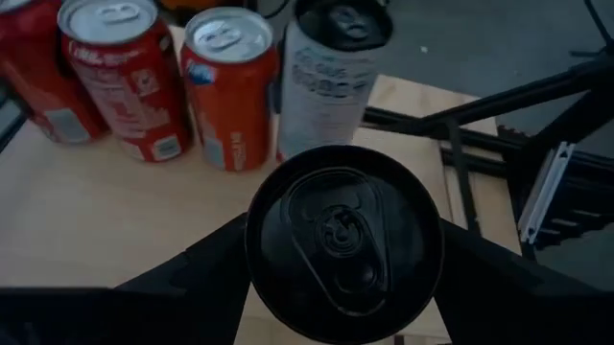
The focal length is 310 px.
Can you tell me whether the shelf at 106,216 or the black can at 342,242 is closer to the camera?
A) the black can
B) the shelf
A) the black can

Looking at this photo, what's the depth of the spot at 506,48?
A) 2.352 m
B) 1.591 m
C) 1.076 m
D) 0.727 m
A) 2.352 m

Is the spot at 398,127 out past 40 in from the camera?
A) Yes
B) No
B) No

